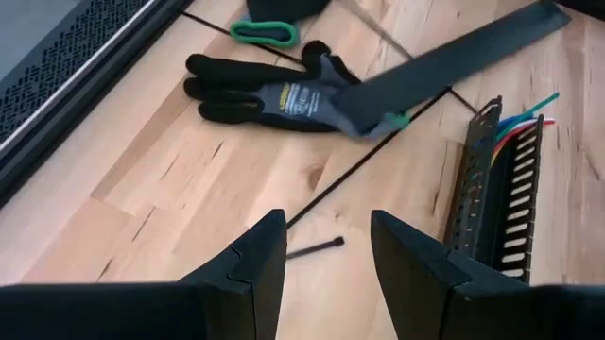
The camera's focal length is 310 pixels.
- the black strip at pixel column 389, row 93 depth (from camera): 32.8 cm.
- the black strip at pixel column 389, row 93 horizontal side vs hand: Right.
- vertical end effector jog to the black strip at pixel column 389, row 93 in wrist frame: Up by 2.3 cm.
